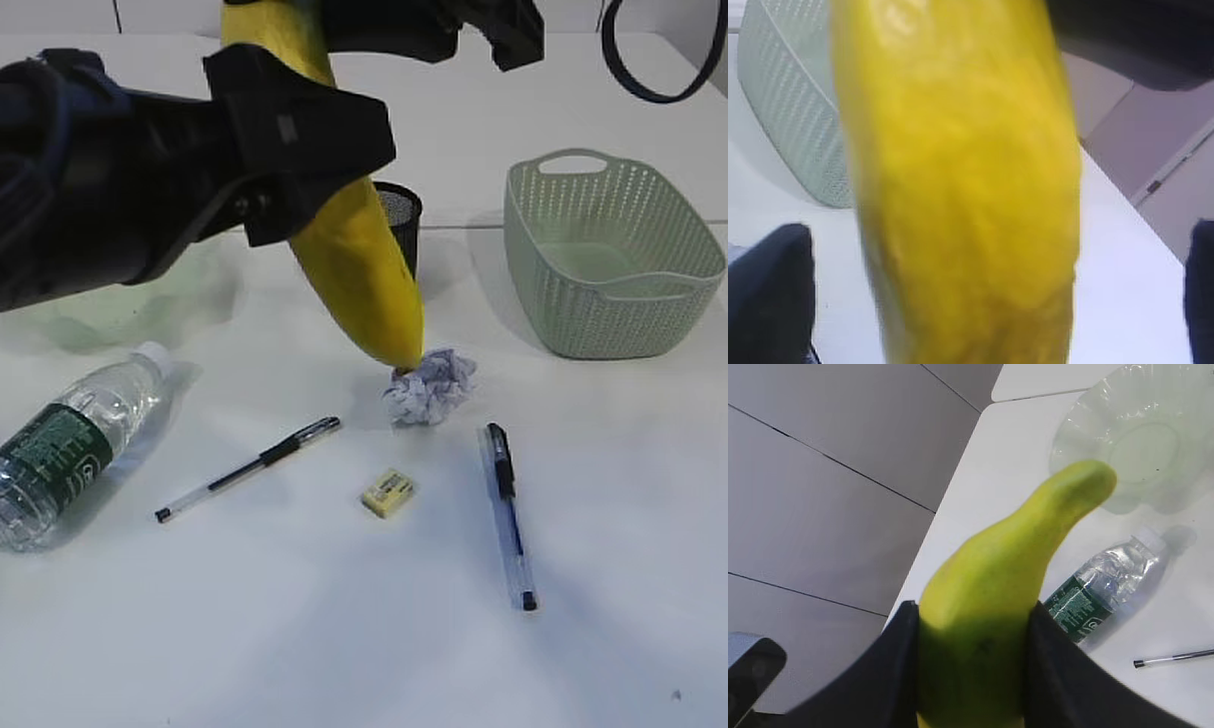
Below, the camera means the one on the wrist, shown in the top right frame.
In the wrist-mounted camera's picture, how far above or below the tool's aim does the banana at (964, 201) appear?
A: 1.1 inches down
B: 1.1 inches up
B

